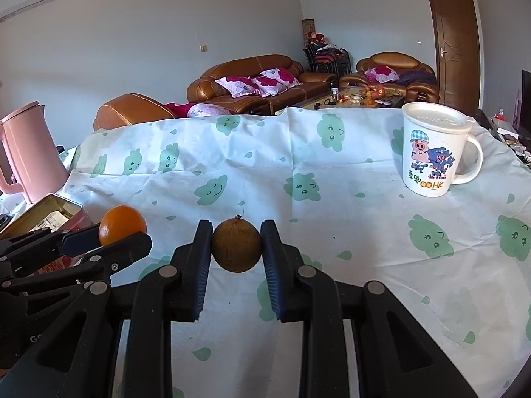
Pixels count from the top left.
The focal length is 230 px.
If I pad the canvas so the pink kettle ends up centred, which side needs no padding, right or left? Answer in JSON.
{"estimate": "right"}
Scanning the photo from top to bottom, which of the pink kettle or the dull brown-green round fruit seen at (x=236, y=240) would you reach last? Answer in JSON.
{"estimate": "the dull brown-green round fruit"}
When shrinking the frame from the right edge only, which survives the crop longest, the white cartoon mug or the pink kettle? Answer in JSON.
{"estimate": "the pink kettle"}
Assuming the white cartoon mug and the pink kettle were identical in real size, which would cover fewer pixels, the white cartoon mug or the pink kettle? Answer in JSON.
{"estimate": "the pink kettle"}
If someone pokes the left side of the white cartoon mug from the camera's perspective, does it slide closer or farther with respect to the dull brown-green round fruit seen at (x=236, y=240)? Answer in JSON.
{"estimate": "farther"}
